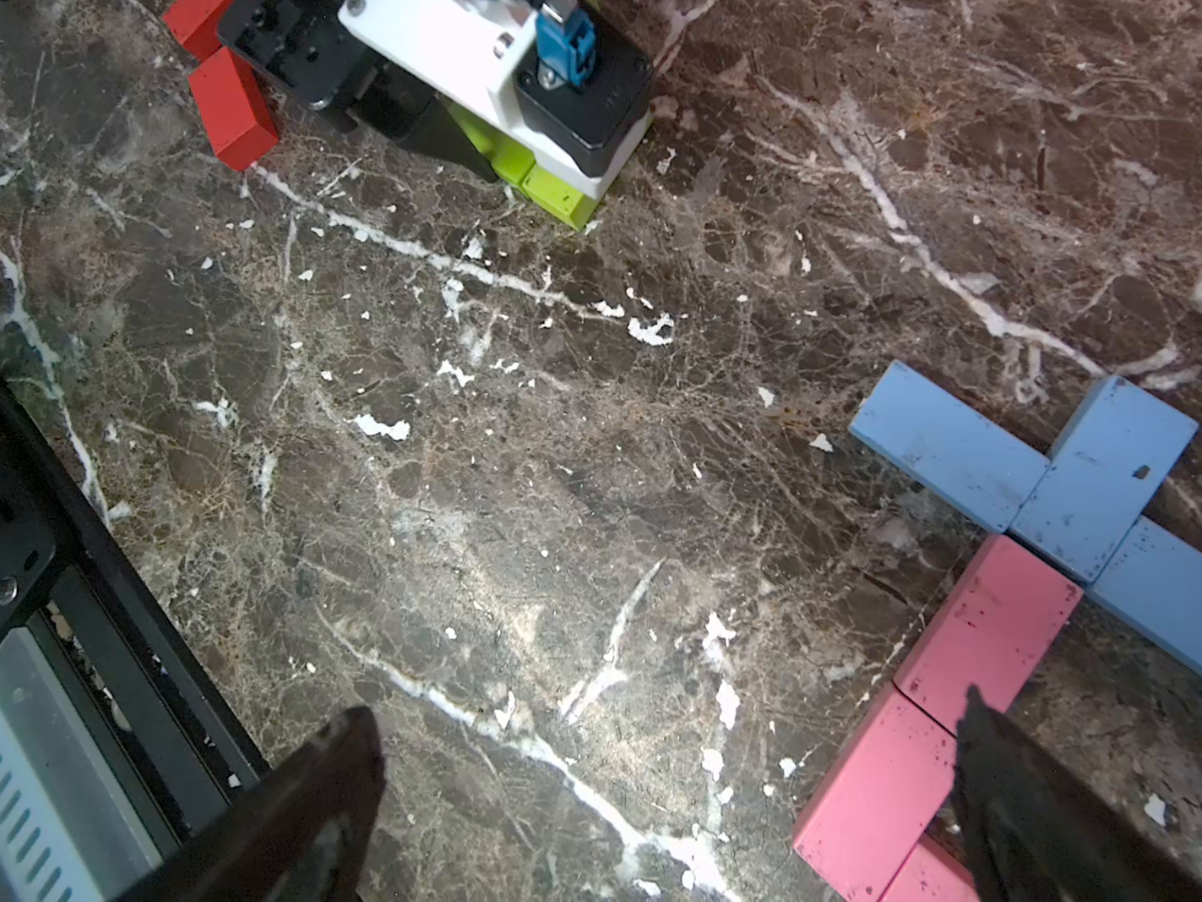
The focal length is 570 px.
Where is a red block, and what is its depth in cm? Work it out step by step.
Position in the image: (240, 125)
Edge pixels: (211, 55), (253, 161)
Size in pixels = sqrt((253 - 211)^2 + (161 - 55)^2) = 114 px
Actual size: about 6.3 cm
Distance = focal length * actual size / size in pixels = 570 * 6.3 / 114 = 31.5 cm
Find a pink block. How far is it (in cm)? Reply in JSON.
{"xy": [887, 784], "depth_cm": 18.7}
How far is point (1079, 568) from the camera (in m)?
0.18
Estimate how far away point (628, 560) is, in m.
0.23
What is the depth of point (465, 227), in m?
0.28
